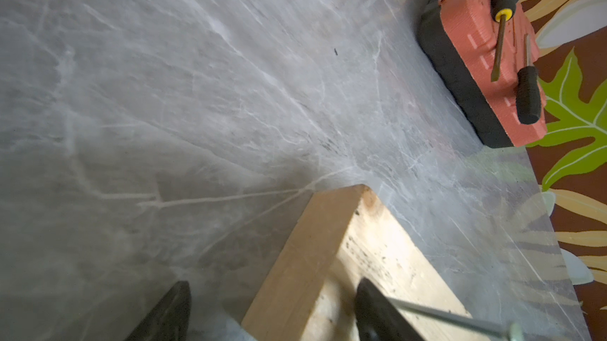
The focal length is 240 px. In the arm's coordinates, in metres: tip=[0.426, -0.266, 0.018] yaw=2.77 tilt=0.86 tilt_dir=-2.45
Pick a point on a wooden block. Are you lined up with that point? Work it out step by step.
Wooden block: pixel (317, 281)
Spot straight below the gripper: (245, 283)
Error right in the image ≈ 0.015 m
Error up in the image ≈ 0.005 m
Image right, in the arm's axes = (cos(yaw), sin(yaw)) = (cos(2.77), sin(2.77)) = (-0.932, 0.363)
Image up, in the arm's axes = (-sin(yaw), cos(yaw)) = (-0.363, -0.932)
Move = error right × image right + error up × image up = 0.015 × (-0.932, 0.363) + 0.005 × (-0.363, -0.932) = (-0.016, 0.001) m
Target = tip + move = (0.426, -0.266) + (-0.016, 0.001) = (0.410, -0.265) m
Distance to move = √((-0.016)² + 0.001²) = 0.016 m
Lined up (within 0.02 m)? 0.016 < 0.02, so yes
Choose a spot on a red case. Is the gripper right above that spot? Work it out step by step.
Red case: pixel (472, 57)
Spot straight below the gripper: (245, 283)
Error right in the image ≈ 0.251 m
Error up in the image ≈ 0.191 m
Image right, in the arm's axes = (cos(yaw), sin(yaw)) = (cos(2.77), sin(2.77)) = (-0.932, 0.363)
Image up, in the arm's axes = (-sin(yaw), cos(yaw)) = (-0.363, -0.932)
Move = error right × image right + error up × image up = 0.251 × (-0.932, 0.363) + 0.191 × (-0.363, -0.932) = (-0.303, -0.087) m
Target = tip + move = (0.426, -0.266) + (-0.303, -0.087) = (0.123, -0.353) m
Distance to move = √((-0.303)² + (-0.087)²) = 0.315 m
Lined up (within 0.02 m)? 0.315 ≥ 0.02, so no
